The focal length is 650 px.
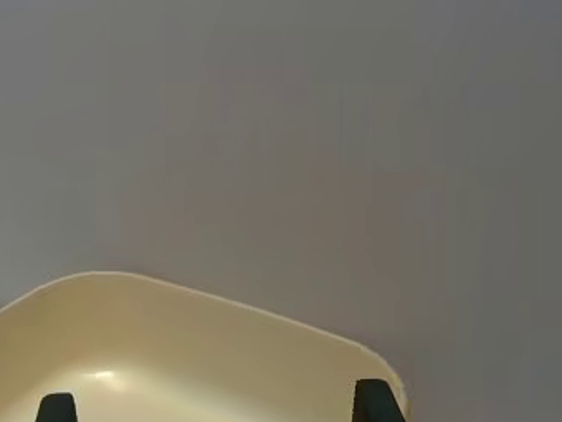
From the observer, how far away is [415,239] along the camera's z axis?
33.2 centimetres

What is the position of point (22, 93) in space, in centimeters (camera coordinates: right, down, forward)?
(-17.2, -7.8, 42.3)

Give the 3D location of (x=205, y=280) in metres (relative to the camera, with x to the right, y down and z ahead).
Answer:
(-0.048, 0.044, 0.410)

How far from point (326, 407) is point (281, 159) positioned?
151 mm

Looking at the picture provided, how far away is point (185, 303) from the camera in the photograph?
1.356 feet

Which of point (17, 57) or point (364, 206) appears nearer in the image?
point (364, 206)

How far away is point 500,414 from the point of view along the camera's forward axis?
0.346 meters

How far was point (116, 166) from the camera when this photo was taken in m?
0.408

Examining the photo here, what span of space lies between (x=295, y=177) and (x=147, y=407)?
0.187 m

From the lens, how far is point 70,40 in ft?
1.268

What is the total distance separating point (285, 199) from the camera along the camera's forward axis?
358mm

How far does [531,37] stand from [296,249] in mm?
156

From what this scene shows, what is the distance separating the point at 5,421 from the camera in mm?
381

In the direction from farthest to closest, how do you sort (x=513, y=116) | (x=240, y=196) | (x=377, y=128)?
(x=240, y=196) > (x=377, y=128) > (x=513, y=116)

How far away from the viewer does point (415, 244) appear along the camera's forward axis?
1.092ft

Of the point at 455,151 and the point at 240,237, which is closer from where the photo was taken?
the point at 455,151

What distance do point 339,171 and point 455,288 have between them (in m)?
0.081

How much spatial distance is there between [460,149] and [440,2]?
63mm

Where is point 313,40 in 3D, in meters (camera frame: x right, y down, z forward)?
(0.014, -0.079, 0.317)

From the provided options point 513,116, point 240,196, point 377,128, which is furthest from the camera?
point 240,196

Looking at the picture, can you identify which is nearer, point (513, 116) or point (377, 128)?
point (513, 116)

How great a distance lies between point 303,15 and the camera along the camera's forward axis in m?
0.315

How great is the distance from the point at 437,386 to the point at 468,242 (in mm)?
89
